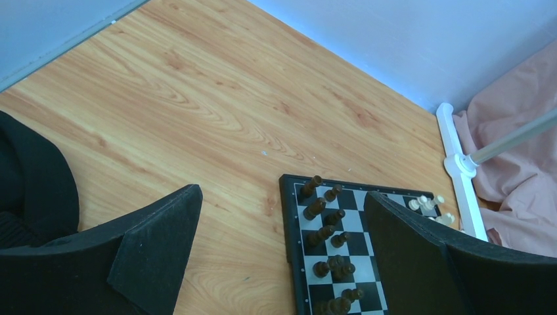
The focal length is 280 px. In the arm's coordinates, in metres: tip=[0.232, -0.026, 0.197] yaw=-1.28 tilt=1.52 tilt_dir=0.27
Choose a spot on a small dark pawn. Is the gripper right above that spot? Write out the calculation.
Small dark pawn: pixel (335, 190)
Where the gripper would land: (209, 279)
Error right in the image ≈ 0.135 m
Error up in the image ≈ 0.117 m
Image right, in the arm's axes = (cos(yaw), sin(yaw)) = (cos(-1.28), sin(-1.28)) = (0.287, -0.958)
Image up, in the arm's axes = (-sin(yaw), cos(yaw)) = (0.958, 0.287)
Move = error right · image right + error up · image up = 0.135 · (0.287, -0.958) + 0.117 · (0.958, 0.287) = (0.151, -0.096) m
Target = tip + move = (0.232, -0.026) + (0.151, -0.096) = (0.383, -0.122) m
Distance to move = √(0.151² + (-0.096)²) = 0.179 m
Lined up (within 0.02 m)? 0.179 ≥ 0.02, so no
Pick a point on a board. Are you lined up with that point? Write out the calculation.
Board: pixel (316, 290)
Where the gripper would land: (209, 279)
Error right in the image ≈ 0.115 m
Error up in the image ≈ -0.002 m
Image right, in the arm's axes = (cos(yaw), sin(yaw)) = (cos(-1.28), sin(-1.28)) = (0.287, -0.958)
Image up, in the arm's axes = (-sin(yaw), cos(yaw)) = (0.958, 0.287)
Move = error right · image right + error up · image up = 0.115 · (0.287, -0.958) + (-0.002) · (0.958, 0.287) = (0.031, -0.111) m
Target = tip + move = (0.232, -0.026) + (0.031, -0.111) = (0.263, -0.137) m
Distance to move = √(0.031² + (-0.111)²) = 0.115 m
Lined up (within 0.02 m)? 0.115 ≥ 0.02, so no
